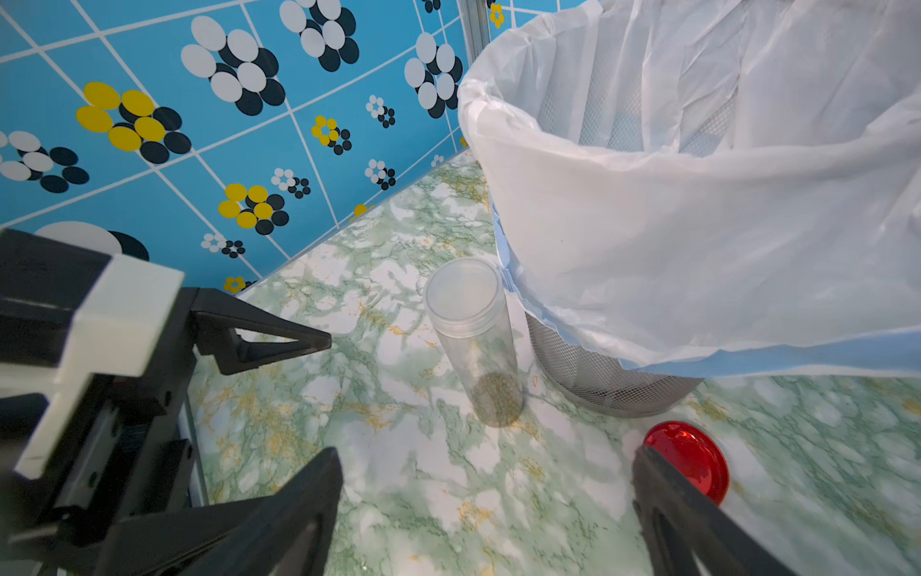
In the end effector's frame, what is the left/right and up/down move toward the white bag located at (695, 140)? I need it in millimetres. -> 190 millimetres to the right, 65 millimetres up
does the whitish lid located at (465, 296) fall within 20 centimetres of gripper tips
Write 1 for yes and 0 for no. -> 1
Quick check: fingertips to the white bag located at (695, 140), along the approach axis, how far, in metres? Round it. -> 0.25 metres
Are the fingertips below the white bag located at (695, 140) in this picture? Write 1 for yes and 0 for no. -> 1
